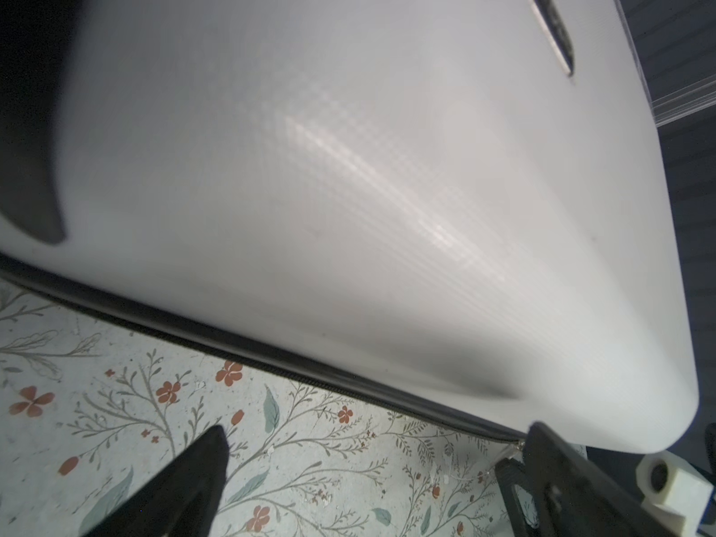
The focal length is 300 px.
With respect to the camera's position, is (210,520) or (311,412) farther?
(311,412)

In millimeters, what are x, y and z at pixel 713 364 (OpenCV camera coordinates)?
(600, 150, 469)

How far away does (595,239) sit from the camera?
78 mm

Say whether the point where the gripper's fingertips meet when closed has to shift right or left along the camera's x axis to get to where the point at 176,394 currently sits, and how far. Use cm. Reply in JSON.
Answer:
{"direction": "left", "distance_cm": 12.0}

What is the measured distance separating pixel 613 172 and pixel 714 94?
74.4 cm

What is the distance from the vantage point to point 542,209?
6.2 cm

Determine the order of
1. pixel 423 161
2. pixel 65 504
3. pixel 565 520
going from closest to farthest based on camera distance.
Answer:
pixel 423 161 < pixel 565 520 < pixel 65 504

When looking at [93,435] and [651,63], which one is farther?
[651,63]

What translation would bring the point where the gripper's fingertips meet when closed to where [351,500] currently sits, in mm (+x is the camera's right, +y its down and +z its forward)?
(-9, 134, 163)

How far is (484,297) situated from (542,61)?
2.24 inches

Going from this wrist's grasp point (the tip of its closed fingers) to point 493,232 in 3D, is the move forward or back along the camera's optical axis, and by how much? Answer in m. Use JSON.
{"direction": "back", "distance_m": 0.037}

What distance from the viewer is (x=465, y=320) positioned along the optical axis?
6.7 cm

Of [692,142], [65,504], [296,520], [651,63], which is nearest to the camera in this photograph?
[65,504]

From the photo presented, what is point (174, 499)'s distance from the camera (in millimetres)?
73

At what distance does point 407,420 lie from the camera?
12.03 inches

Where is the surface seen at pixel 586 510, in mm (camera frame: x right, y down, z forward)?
(52, 51, 65)

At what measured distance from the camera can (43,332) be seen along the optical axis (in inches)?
6.69

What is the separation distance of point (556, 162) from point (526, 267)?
2.5 cm

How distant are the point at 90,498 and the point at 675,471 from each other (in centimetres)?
35.7

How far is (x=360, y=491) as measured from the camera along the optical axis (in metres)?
0.26

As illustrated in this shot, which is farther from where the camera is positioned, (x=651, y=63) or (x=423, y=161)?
(x=651, y=63)

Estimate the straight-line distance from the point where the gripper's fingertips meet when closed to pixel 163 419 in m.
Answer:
0.16

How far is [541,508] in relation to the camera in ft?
0.27

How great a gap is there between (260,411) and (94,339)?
109mm

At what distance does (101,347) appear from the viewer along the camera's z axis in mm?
182

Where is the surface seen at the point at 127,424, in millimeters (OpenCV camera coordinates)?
(-133, 84, 183)

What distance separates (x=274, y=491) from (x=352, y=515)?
7.8 cm
